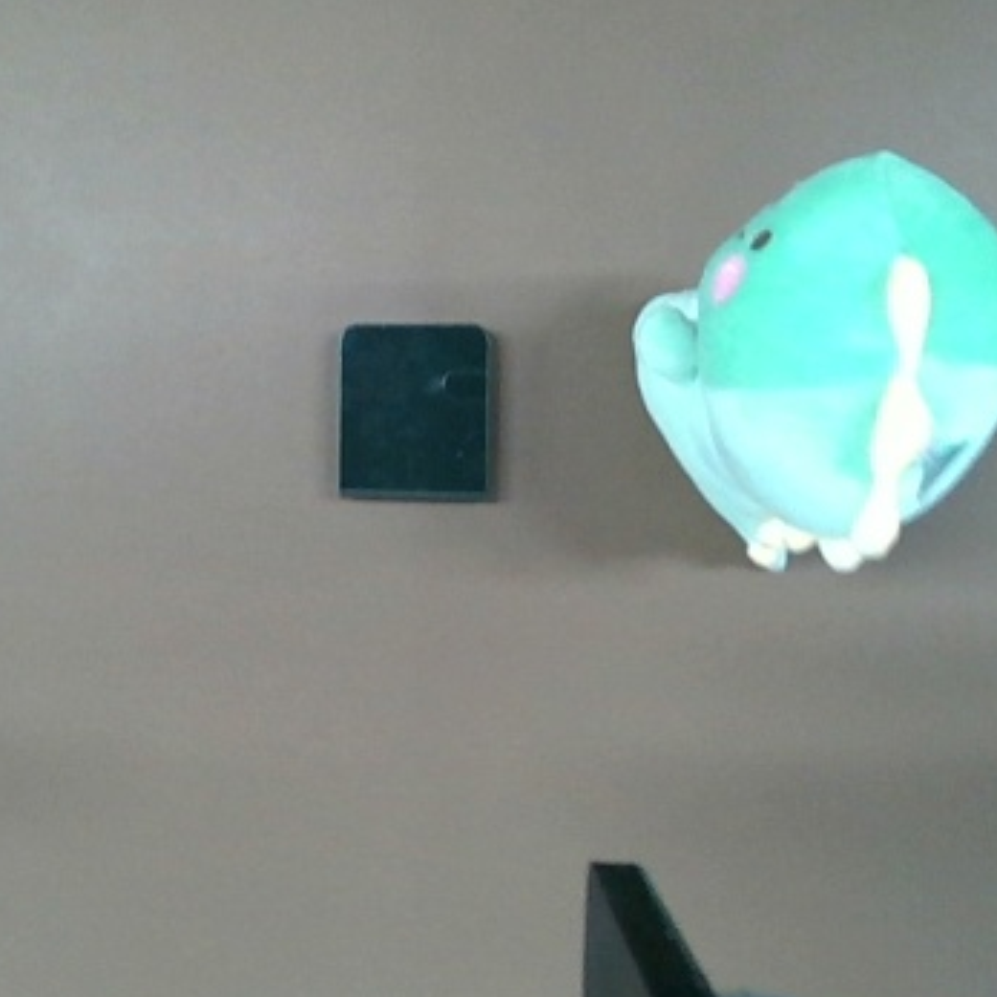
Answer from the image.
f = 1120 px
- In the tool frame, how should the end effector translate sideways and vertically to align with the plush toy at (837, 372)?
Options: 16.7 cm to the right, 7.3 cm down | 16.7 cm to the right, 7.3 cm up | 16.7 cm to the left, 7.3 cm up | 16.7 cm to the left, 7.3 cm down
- 16.7 cm to the right, 7.3 cm up
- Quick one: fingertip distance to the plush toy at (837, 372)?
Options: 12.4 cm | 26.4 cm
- 26.4 cm
